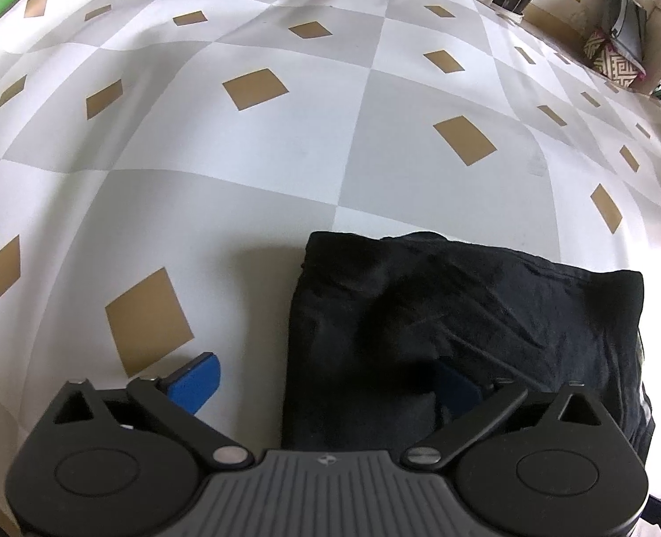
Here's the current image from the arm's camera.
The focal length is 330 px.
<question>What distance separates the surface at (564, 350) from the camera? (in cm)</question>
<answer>15.1 centimetres</answer>
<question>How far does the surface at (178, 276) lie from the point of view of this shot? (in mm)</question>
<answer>163 millimetres</answer>
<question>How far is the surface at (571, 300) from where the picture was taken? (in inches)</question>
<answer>6.3 inches</answer>
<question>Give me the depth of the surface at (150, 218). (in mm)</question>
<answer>175 millimetres</answer>
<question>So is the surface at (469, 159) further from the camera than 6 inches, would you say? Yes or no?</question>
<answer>yes</answer>
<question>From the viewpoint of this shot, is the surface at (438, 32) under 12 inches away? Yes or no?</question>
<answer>no</answer>
